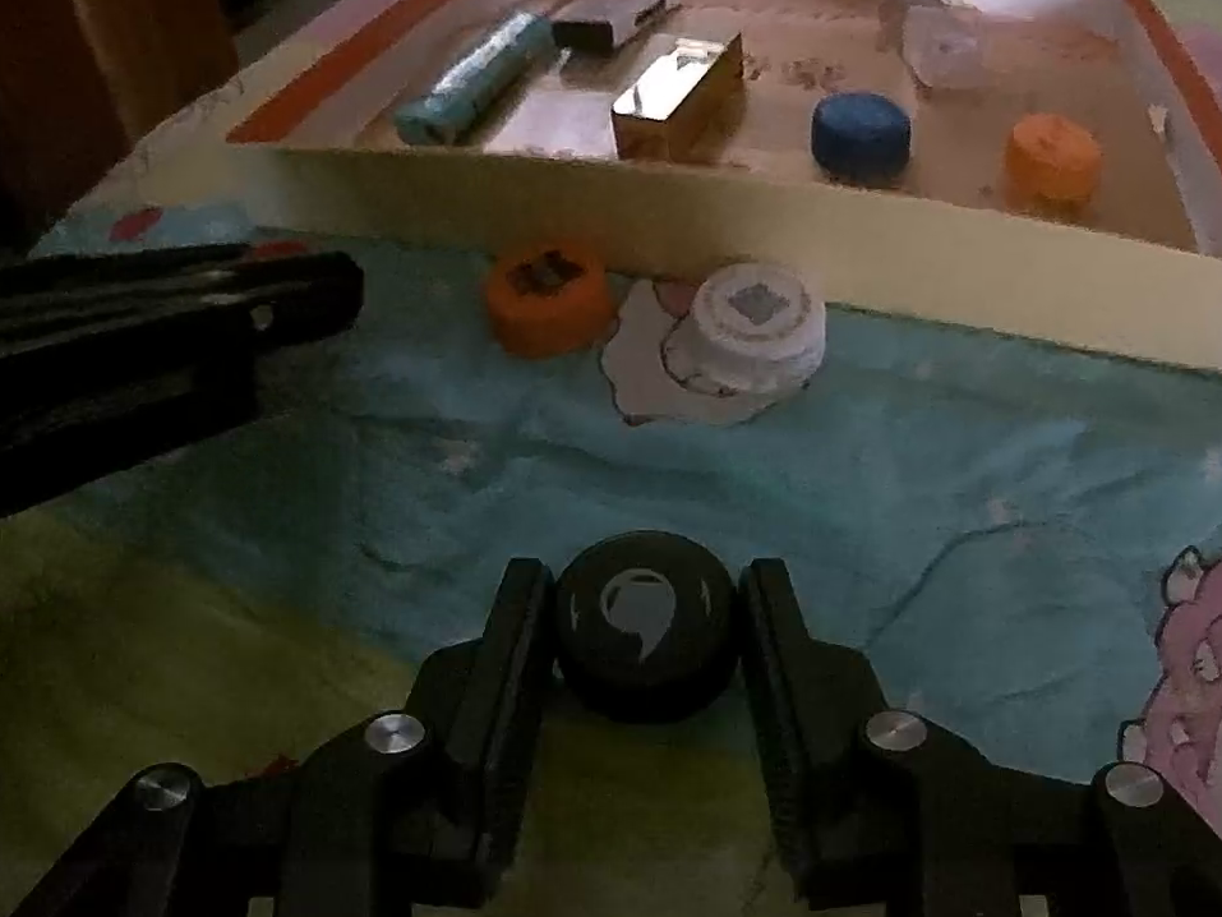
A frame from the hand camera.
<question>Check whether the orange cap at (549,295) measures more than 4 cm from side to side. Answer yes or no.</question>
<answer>No.</answer>
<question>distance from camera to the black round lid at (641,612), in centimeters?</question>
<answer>Roughly 11.4 cm from the viewpoint.</answer>
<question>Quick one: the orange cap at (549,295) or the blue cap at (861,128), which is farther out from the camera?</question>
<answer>It's the blue cap.</answer>
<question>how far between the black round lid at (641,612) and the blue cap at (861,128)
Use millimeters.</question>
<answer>They're about 156 mm apart.</answer>
